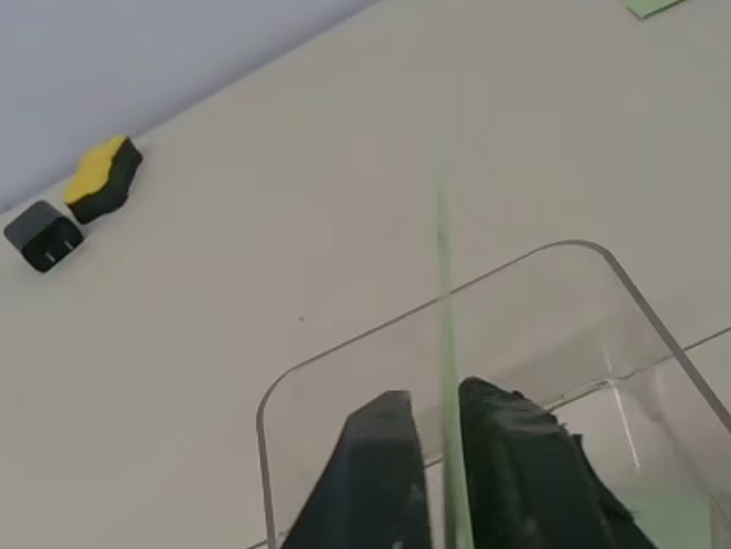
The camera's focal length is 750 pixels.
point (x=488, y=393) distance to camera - 0.09 m
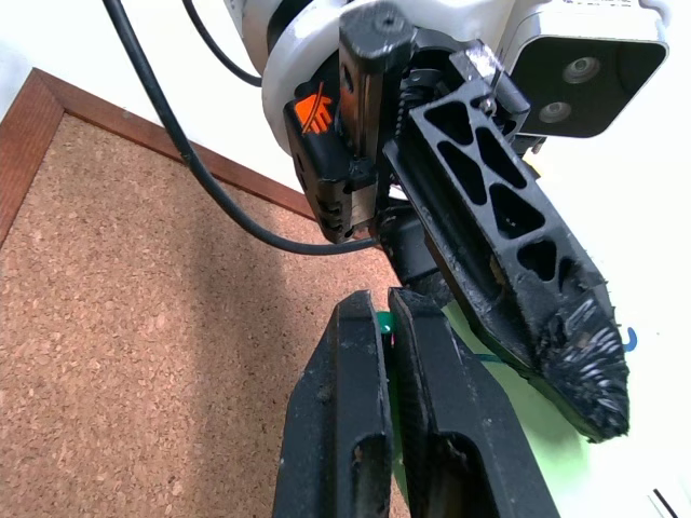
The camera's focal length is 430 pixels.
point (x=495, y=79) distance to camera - 0.10 m
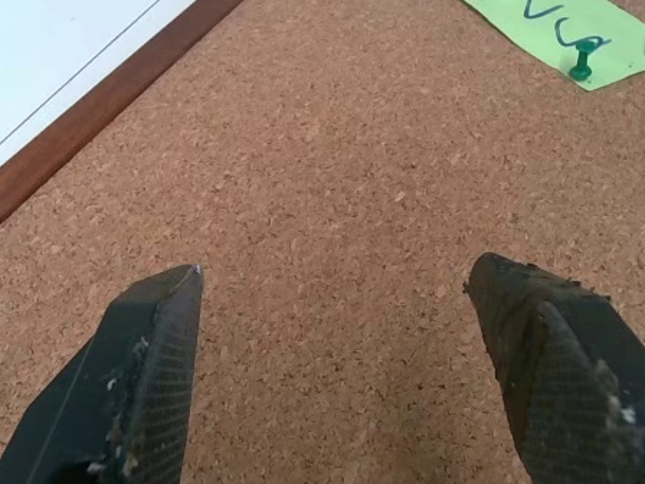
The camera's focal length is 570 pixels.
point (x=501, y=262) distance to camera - 0.10 m
